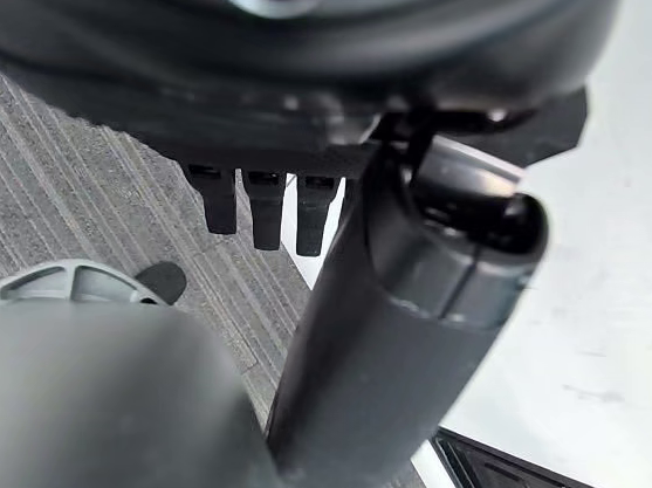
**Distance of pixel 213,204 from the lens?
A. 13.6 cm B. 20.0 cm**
A

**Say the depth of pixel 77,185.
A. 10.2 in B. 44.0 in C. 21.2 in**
C

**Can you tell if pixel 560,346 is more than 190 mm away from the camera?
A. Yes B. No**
A

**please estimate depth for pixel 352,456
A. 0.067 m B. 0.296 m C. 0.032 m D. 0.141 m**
A

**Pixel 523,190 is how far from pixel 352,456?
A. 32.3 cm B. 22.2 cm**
B

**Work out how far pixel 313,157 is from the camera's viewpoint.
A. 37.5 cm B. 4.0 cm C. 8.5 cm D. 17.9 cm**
C

